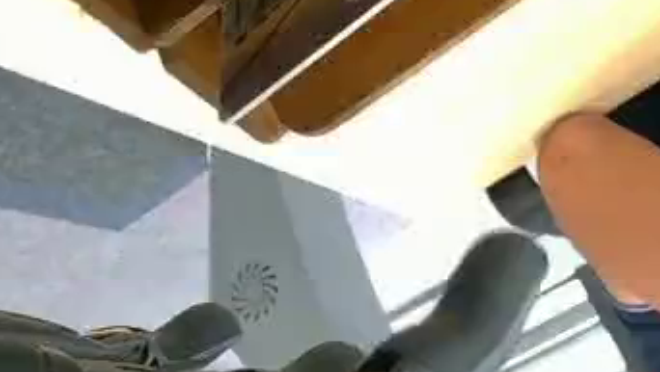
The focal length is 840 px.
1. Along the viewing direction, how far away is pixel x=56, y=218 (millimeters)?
Maybe 2087 millimeters.
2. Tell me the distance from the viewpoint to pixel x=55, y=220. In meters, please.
Looks like 2.088 meters.
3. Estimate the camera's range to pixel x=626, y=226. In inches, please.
Maybe 21.5 inches.
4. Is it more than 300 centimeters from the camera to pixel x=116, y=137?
No
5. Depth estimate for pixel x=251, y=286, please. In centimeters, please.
About 138.5 centimeters from the camera.
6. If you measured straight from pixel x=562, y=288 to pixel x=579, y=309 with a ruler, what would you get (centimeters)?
Around 13.5 centimeters.
